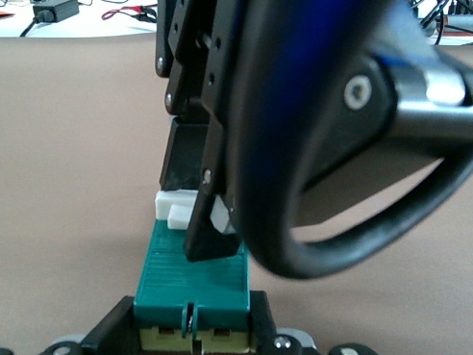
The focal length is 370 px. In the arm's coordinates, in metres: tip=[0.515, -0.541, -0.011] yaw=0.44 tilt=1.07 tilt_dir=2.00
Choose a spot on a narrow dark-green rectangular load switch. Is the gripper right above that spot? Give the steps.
Narrow dark-green rectangular load switch: at (194, 285)
Spot straight below the gripper: (193, 312)
Offset right in the picture ≈ 0.002 m
Offset up in the picture ≈ -0.011 m, after correcting for the viewing angle (in raw pixels, the point is above the landing spot)
Picture right, in the arm's axes = (cos(yaw), sin(yaw)) = (cos(0.44), sin(0.44)) = (0.905, 0.426)
Picture up, in the arm's axes = (-sin(yaw), cos(yaw)) = (-0.426, 0.905)
Move = offset right × picture right + offset up × picture up = 0.002 × (0.905, 0.426) + (-0.011) × (-0.426, 0.905) = (0.006, -0.009) m
Goal = tip + move = (0.515, -0.541) + (0.006, -0.009) = (0.521, -0.550) m
Length of the move = √(0.006² + (-0.009)²) = 0.011 m
Lined up (within 0.02 m)? 0.011 < 0.02, so yes
